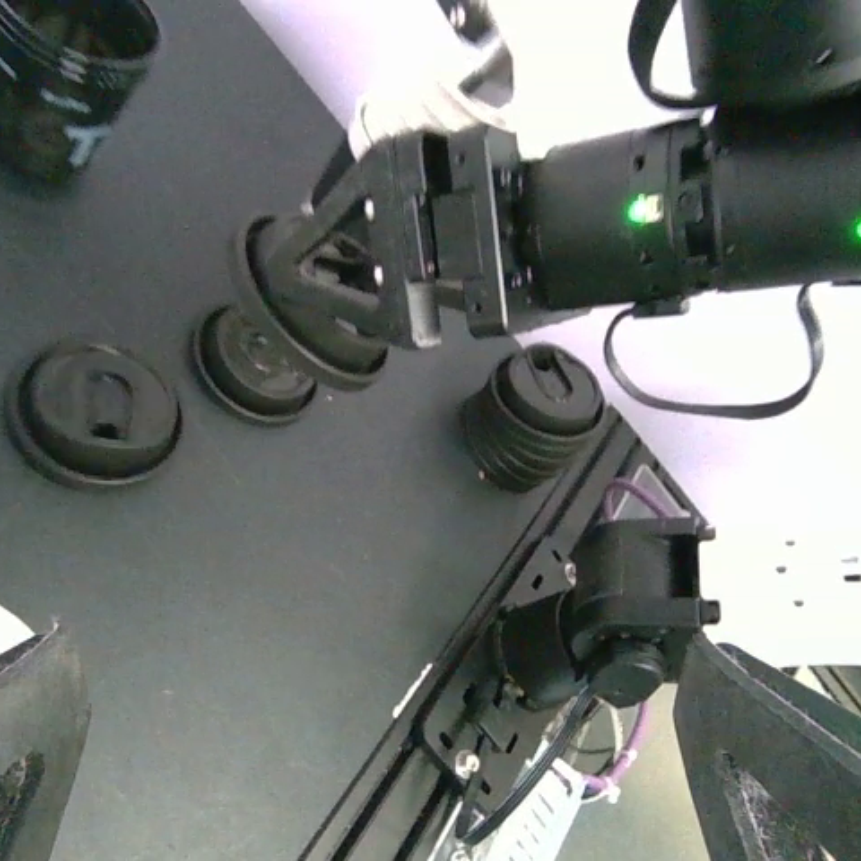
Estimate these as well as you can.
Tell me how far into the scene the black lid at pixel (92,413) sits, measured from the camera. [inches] Roughly 14.0 in.
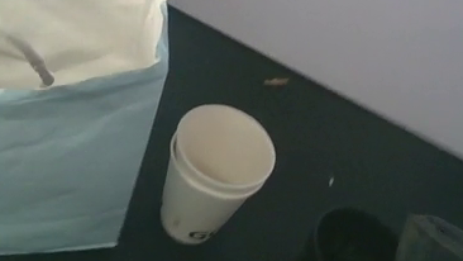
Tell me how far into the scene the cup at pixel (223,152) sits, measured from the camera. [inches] Roughly 19.0 in.
